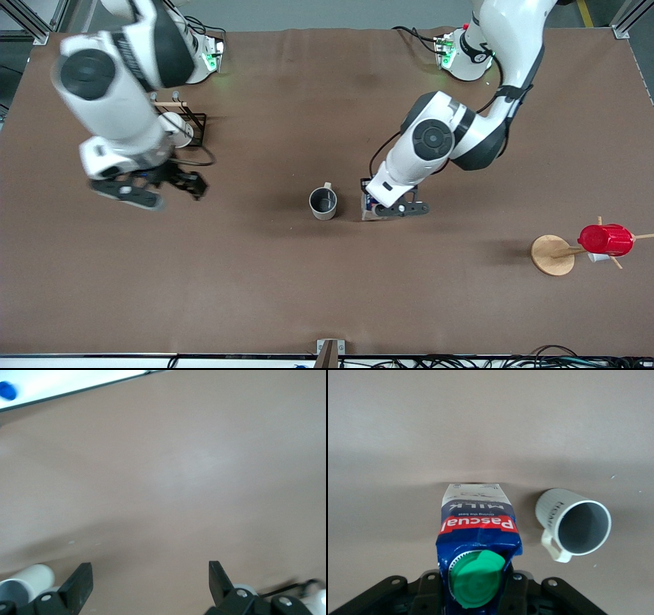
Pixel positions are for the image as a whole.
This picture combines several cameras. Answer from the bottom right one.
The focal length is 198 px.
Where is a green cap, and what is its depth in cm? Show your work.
Position in the image: (477, 579)
Endpoints: (448, 579), (501, 579)
Size in the image = 501 - 448 = 53 px
Real size ≈ 3.1 cm
Distance = focal length · real size / size in the image = 198 · 3.1 / 53 = 11.6 cm
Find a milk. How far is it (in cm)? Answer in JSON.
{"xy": [476, 533], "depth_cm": 12.0}
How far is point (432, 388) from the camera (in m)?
0.30
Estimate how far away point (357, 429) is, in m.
0.30
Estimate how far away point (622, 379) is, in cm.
32.6
